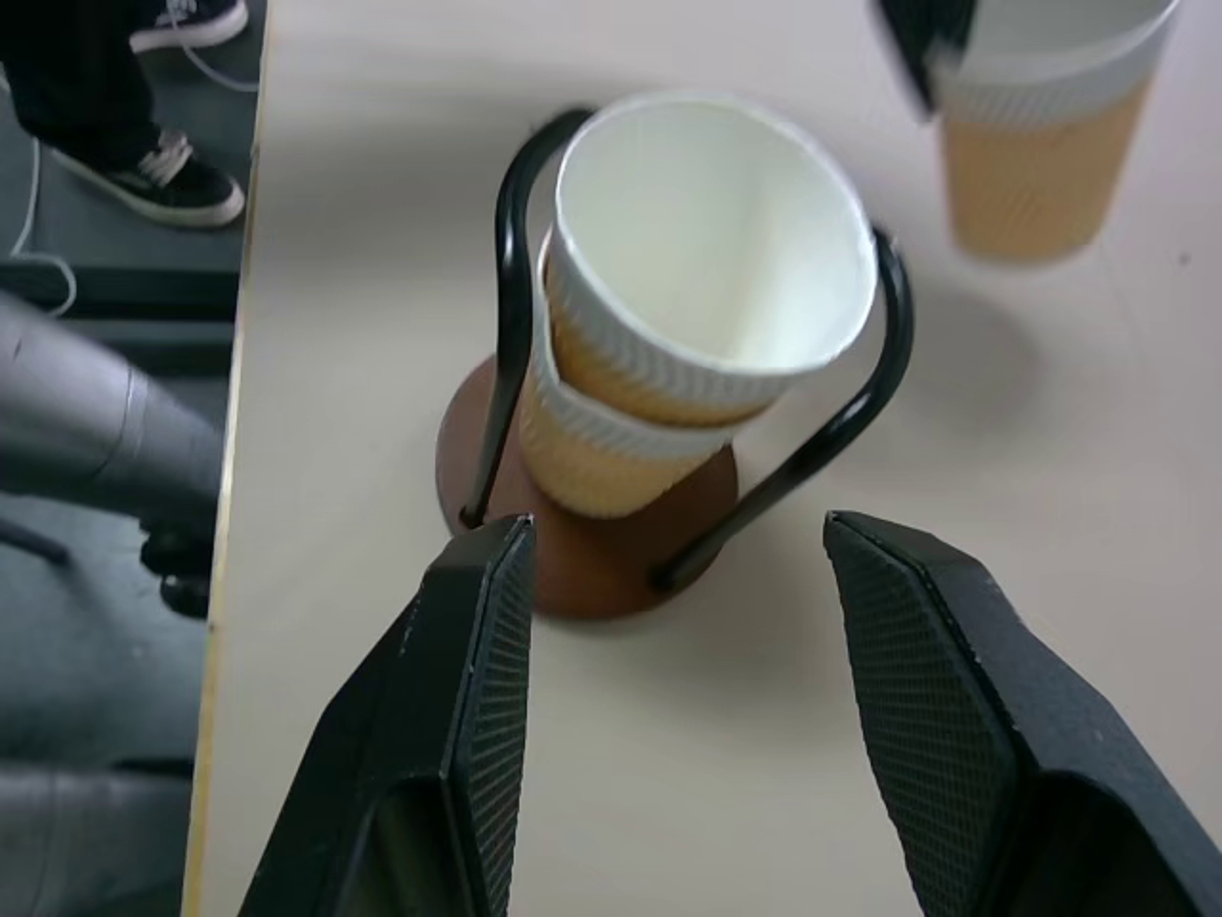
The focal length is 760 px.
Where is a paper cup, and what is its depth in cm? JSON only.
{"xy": [715, 268], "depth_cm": 21.3}
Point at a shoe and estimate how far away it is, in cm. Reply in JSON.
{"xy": [172, 186], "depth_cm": 107.9}
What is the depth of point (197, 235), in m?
1.129
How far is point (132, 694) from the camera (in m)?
0.901
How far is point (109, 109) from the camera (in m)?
0.991
